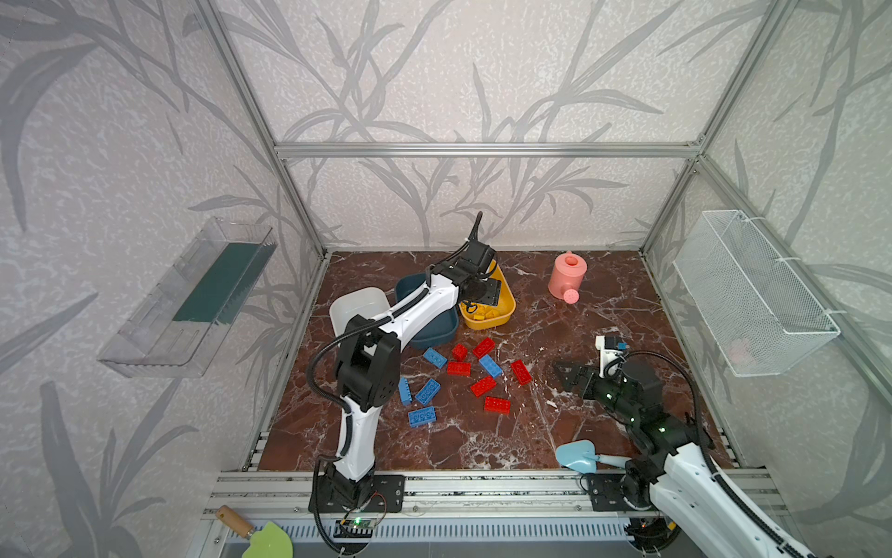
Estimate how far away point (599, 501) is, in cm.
73.7
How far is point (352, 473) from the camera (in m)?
0.622
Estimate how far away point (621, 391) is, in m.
0.658
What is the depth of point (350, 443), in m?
0.594
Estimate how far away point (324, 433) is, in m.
0.838
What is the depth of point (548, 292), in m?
1.116
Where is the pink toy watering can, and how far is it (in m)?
(569, 267), 1.022 m
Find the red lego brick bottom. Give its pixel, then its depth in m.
(499, 405), 0.859 m
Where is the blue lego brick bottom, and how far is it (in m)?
(417, 418), 0.842 m
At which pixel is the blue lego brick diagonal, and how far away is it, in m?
(428, 391), 0.883 m
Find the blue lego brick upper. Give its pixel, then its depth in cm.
(436, 358), 95.9 cm
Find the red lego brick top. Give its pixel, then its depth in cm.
(480, 351), 95.2 cm
